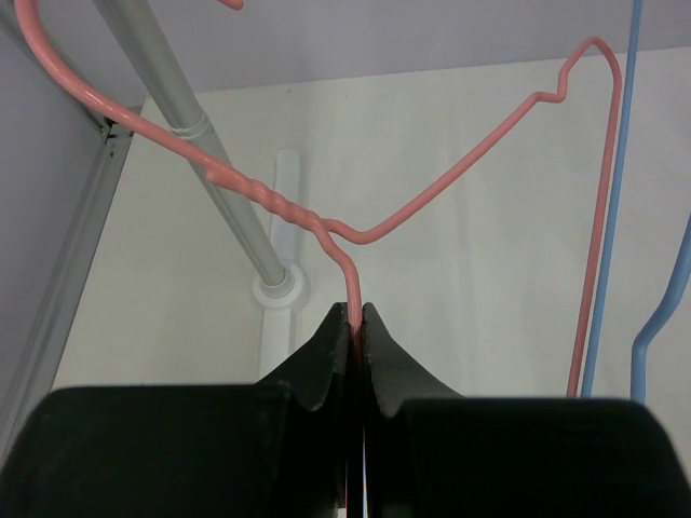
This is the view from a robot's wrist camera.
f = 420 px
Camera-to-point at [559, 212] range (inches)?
about 18.4 inches

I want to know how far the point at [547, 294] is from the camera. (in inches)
about 16.8 inches

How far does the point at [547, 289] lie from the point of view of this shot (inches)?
about 16.9 inches

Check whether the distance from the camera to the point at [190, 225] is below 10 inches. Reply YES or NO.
NO

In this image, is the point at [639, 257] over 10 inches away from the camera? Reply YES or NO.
YES

